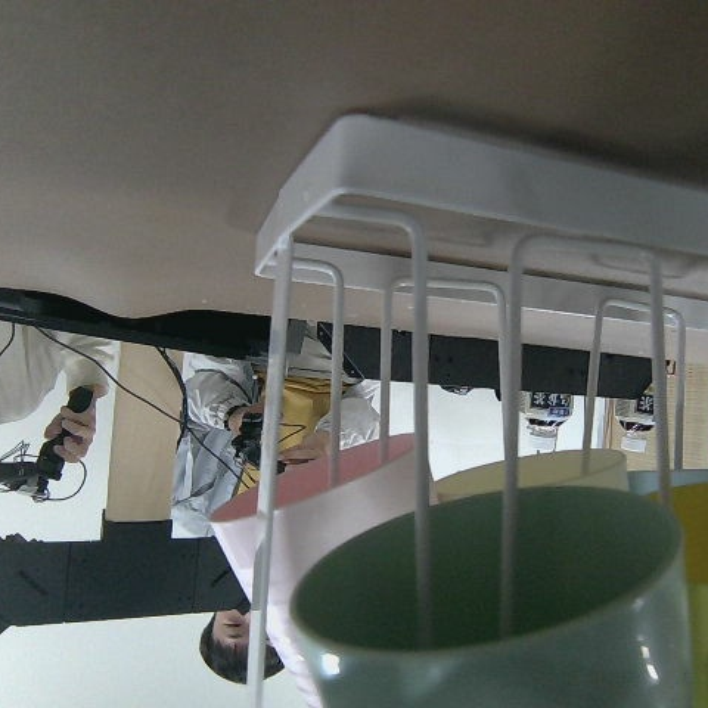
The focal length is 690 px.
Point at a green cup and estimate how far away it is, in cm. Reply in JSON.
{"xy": [347, 601], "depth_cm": 15.0}
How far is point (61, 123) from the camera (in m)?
0.14
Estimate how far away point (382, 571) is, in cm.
16.0
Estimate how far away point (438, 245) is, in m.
0.24
